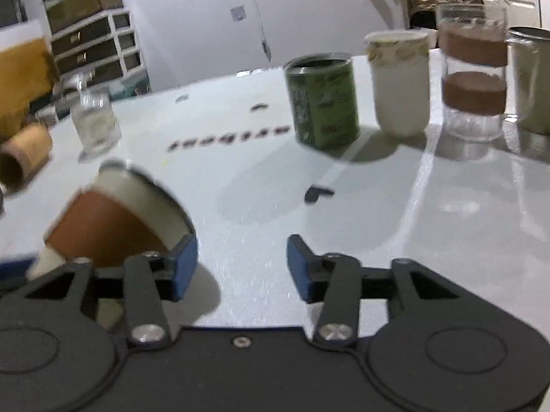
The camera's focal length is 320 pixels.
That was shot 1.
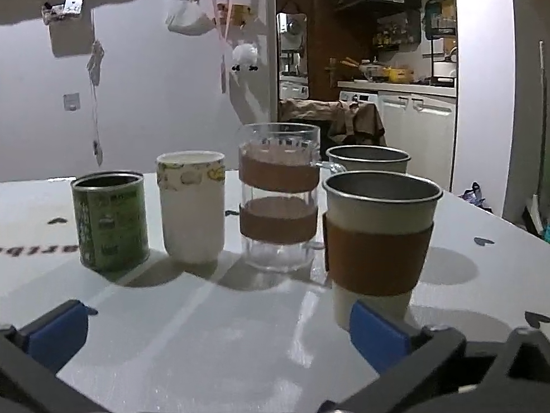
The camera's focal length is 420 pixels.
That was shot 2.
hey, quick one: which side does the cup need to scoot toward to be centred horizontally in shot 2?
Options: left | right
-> right
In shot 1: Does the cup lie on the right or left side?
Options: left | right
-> right
